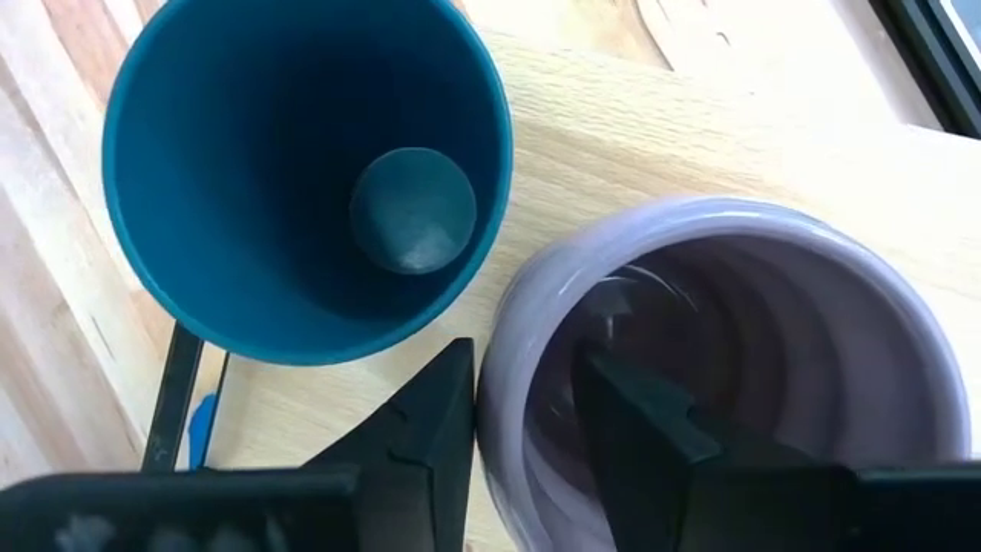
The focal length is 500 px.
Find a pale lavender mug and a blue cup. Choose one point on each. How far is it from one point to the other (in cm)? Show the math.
Pale lavender mug: pixel (816, 354), depth ≈ 12.1 cm
Blue cup: pixel (270, 91), depth ≈ 12.5 cm
Offset in the image plane ≈ 15.0 cm
Depth offset = 12.5 - 12.1 = 0.4 cm
Total distance = √(offset in the image plane² + depth offset²) = √(15.0² + 0.4²) = 15.0 cm
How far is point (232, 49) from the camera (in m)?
0.109
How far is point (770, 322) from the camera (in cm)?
13.2
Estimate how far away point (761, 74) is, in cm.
32.6
